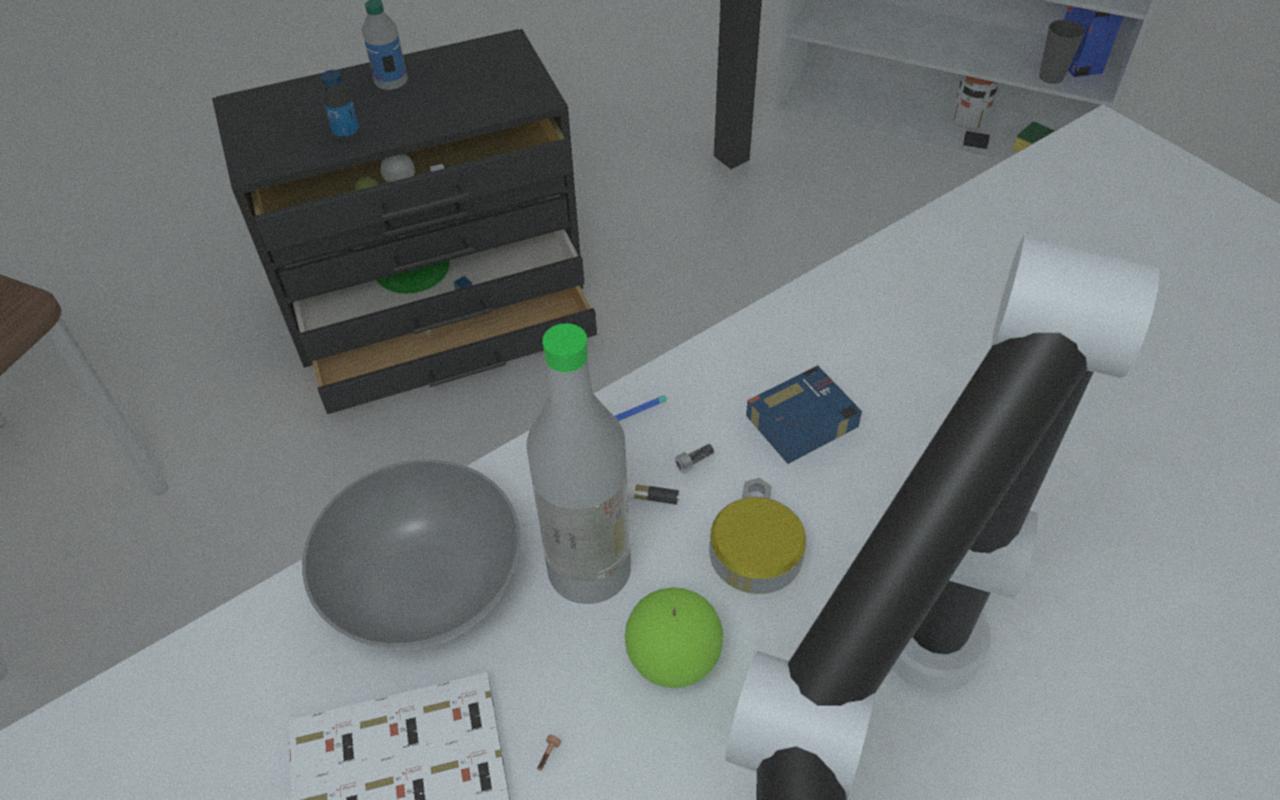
**Please report the distance between the lens and the bolt at pixel 693,457. I need it in mm. Roughly is fine.**
About 1007 mm.

**From where this photo was taken, how far away is the bowl at pixel 411,554? I need it in mm. Roughly is fine.**
About 955 mm.

**Are the camera and the spot at pixel 366,531 more than 560 mm apart? Reply YES or NO.**
YES.

**What is the distance between the camera and the spot at pixel 576,507? I need it in mm. Roughly is fine.**
About 806 mm.

**When you look at this picture and think about how far things are from the camera, which would you say is nearer, the can at pixel 757,545 or the spot at pixel 1151,106?**
The can at pixel 757,545.

**Out of the spot at pixel 684,556 and the spot at pixel 878,643, which one is the farther away?**
The spot at pixel 684,556.

